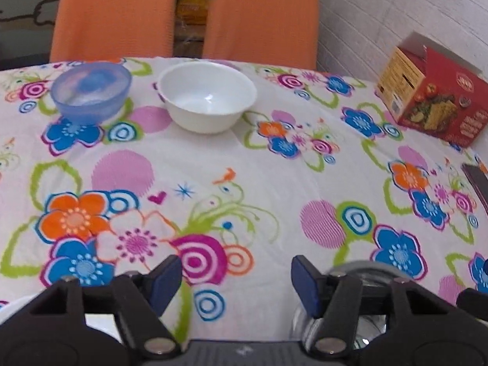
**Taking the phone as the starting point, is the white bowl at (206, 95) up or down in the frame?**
up

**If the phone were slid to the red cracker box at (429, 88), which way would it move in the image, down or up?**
up

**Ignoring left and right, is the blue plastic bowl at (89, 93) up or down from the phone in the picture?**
up

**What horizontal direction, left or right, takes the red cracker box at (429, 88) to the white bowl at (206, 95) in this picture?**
left

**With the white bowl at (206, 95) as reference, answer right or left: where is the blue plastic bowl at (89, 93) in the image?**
left

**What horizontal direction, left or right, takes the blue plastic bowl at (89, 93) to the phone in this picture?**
right

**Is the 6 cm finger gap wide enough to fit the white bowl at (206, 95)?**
nope

